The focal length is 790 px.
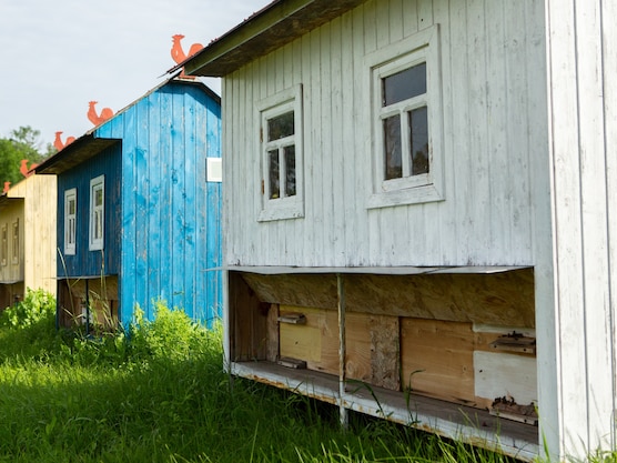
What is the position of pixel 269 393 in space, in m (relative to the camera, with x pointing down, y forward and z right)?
(1.82, 8.82, -0.44)

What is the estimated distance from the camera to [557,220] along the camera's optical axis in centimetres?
523

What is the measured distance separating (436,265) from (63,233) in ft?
43.5

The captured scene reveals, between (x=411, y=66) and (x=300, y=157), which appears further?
(x=300, y=157)

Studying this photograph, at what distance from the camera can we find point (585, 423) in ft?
17.3

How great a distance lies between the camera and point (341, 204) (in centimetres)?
741

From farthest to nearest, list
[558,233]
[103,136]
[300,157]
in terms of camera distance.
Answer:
1. [103,136]
2. [300,157]
3. [558,233]

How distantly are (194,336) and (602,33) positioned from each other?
8547mm

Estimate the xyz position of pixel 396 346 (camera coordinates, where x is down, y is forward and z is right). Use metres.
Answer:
(1.09, 7.43, 0.83)

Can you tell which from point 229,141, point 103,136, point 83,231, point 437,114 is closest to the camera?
point 437,114

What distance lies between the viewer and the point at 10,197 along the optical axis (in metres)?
21.8

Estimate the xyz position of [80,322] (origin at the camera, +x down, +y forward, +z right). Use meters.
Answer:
(1.99, 17.10, -4.99)

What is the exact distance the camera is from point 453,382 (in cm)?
678

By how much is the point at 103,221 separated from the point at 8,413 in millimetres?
6493

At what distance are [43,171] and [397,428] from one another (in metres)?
13.3

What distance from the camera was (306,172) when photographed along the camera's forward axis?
315 inches

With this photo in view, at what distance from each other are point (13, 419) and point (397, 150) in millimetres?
5045

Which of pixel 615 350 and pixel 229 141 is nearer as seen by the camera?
pixel 615 350

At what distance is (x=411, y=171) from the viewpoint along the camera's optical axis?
258 inches

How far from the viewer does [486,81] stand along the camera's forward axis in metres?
5.77

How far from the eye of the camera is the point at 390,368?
752 centimetres

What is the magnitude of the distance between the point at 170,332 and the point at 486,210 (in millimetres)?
8111

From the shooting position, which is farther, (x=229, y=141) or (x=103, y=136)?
(x=103, y=136)
